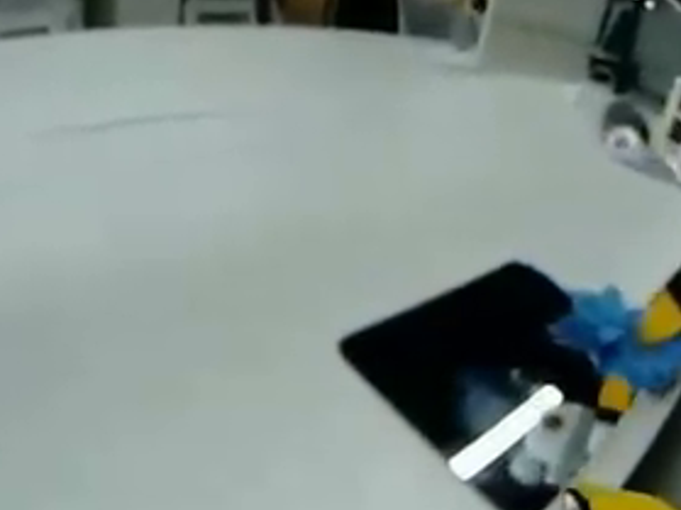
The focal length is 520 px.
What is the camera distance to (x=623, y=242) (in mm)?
569

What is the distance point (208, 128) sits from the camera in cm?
59.4

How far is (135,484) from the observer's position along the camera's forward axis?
0.698 ft

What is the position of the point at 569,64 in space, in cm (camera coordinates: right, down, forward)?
(81.6, -64.6, 158.9)

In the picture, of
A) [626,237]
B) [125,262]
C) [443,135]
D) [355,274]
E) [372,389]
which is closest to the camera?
[372,389]

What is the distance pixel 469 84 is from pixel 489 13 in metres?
0.27

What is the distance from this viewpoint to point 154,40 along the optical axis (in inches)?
39.05

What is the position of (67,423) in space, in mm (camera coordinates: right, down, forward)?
(-137, 88, 229)

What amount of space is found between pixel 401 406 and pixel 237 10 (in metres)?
3.69

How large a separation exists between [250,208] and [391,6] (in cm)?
165.5

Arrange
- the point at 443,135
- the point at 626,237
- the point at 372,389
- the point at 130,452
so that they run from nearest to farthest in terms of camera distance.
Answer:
1. the point at 130,452
2. the point at 372,389
3. the point at 626,237
4. the point at 443,135

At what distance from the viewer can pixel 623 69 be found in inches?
74.77

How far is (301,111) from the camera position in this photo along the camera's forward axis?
0.71 meters

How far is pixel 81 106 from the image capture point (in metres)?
0.60

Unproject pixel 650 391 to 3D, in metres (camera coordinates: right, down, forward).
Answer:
(0.246, 0.102, 0.342)

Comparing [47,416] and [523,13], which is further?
[523,13]

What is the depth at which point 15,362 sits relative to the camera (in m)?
0.25

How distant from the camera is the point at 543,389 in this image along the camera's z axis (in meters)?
0.32

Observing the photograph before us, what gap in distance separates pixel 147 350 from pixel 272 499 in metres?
0.12

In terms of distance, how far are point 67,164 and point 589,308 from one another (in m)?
0.49

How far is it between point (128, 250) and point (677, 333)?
1.406 ft

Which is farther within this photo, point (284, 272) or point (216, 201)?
point (216, 201)

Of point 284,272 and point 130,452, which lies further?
point 284,272
